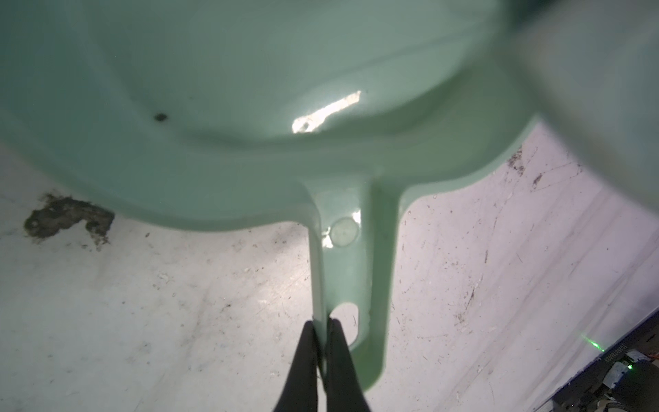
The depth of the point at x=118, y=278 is 11.4 cm.
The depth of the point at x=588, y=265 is 23.0 cm.
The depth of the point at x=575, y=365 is 28.7 cm.
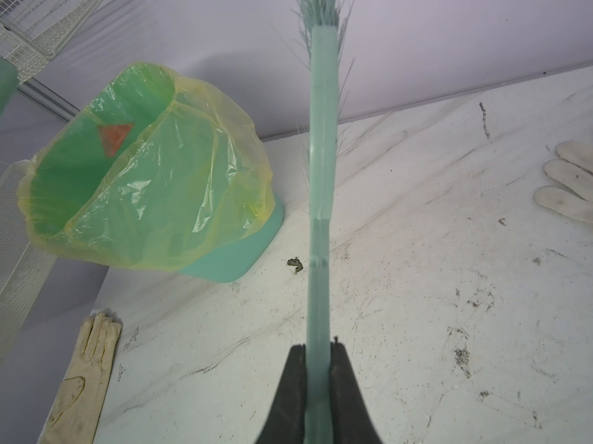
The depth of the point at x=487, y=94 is 38.0 cm.
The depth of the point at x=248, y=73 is 47.3 cm.
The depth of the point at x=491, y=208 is 32.0 cm.
